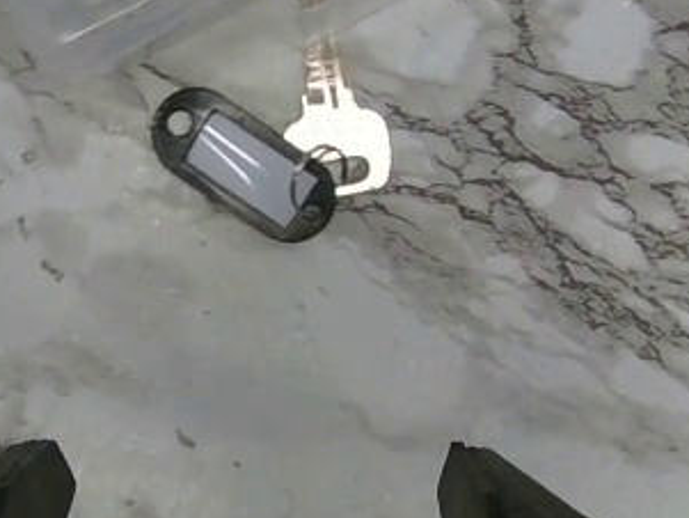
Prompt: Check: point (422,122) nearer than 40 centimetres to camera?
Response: yes

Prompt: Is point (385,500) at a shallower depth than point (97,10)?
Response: no

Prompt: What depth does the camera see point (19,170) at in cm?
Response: 22.0 centimetres

